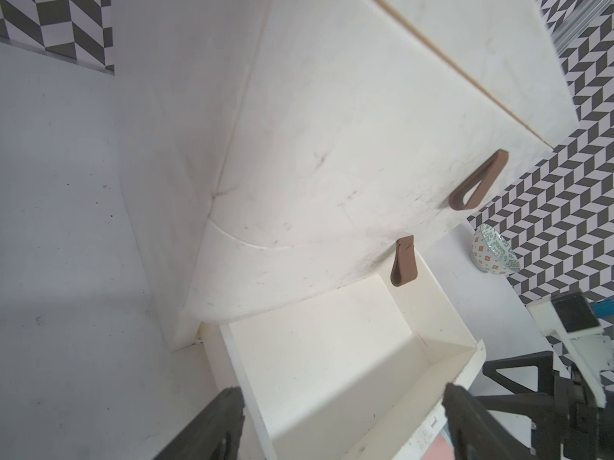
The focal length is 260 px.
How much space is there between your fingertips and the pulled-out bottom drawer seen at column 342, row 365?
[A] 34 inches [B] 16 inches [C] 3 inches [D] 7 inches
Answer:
D
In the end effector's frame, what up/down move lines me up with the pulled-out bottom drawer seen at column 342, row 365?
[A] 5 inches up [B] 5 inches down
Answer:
B
